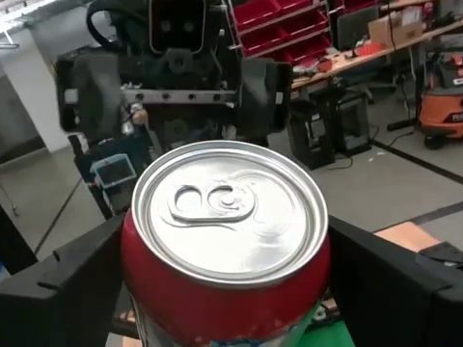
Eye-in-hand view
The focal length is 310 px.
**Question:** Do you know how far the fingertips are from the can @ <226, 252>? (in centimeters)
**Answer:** roughly 3.1 cm

